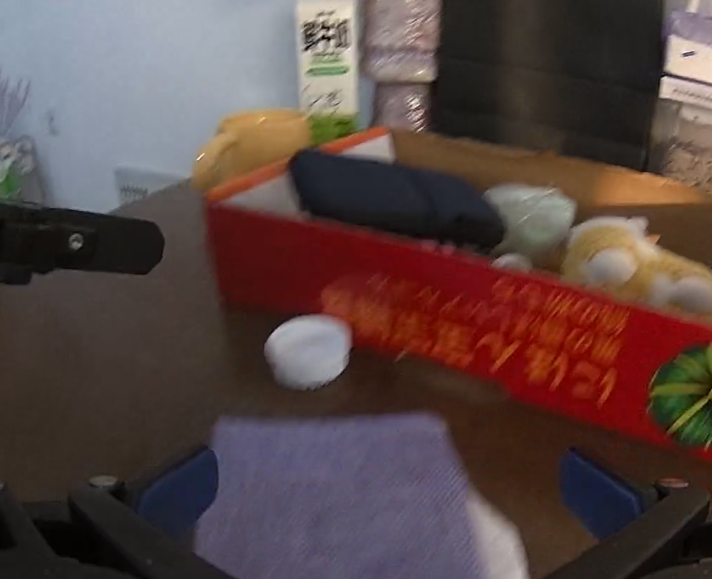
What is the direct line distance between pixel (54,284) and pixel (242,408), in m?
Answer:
About 0.237 m, straight-line.
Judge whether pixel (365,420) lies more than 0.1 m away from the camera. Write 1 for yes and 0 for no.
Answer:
1
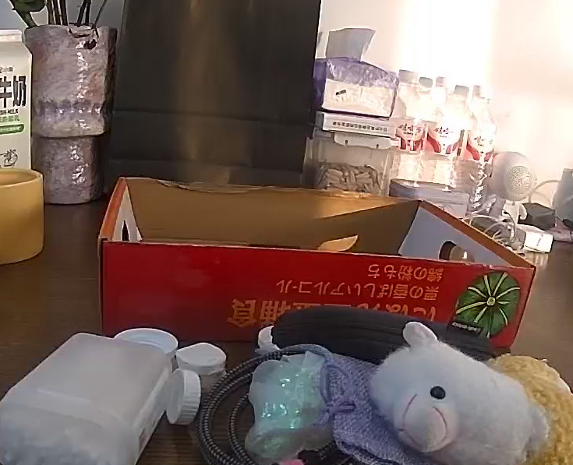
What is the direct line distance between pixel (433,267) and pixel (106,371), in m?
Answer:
About 0.245 m, straight-line.
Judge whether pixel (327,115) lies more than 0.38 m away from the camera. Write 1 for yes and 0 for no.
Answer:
1
